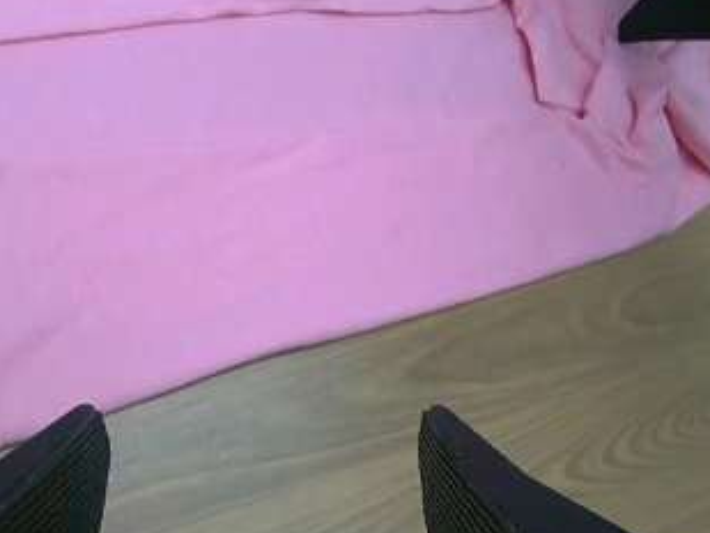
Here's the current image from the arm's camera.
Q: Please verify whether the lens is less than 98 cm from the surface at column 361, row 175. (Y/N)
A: Y.
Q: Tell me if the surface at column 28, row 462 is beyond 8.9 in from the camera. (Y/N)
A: N.
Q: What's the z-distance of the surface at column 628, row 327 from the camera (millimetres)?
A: 507 mm.
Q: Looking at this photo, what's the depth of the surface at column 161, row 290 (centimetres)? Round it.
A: 35 cm.
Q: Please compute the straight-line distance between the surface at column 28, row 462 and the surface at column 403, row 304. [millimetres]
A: 311 mm.
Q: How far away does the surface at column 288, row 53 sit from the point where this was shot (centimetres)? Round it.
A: 43 cm.
